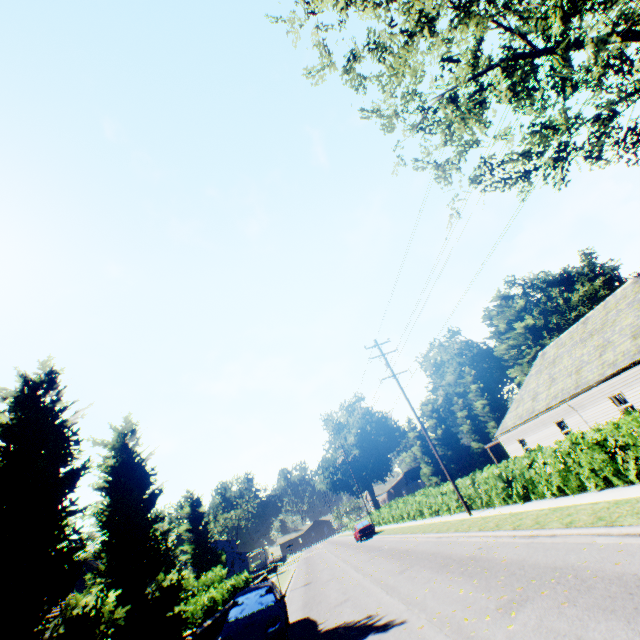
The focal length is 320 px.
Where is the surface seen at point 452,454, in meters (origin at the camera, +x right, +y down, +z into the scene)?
(21.05, 21.37, 50.84)

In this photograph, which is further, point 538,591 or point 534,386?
point 534,386

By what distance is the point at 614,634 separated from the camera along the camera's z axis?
4051 mm

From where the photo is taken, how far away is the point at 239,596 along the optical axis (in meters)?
11.1

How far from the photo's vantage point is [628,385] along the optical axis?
1766cm

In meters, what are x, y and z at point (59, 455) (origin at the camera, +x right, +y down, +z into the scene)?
(-8.36, 4.35, 10.27)

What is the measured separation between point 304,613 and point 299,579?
15.4 metres

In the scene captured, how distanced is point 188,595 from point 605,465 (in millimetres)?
30295

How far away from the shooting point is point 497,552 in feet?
31.2

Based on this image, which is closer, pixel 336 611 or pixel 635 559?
pixel 635 559

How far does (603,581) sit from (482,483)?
13.1 meters

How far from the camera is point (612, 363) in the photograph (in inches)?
723

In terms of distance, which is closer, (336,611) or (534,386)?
(336,611)

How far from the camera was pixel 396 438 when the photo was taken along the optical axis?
3039 inches

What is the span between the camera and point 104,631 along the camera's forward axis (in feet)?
40.7

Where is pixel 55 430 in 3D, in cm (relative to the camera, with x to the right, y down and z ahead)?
(-841, 351, 1017)

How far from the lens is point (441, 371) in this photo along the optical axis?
68438mm

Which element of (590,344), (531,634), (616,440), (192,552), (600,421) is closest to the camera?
(531,634)

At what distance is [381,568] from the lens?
15.0 m

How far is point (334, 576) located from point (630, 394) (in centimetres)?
1974

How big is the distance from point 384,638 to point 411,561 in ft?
25.0

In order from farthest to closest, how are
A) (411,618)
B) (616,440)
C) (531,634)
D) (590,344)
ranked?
(590,344) → (616,440) → (411,618) → (531,634)

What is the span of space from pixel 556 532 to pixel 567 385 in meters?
16.8
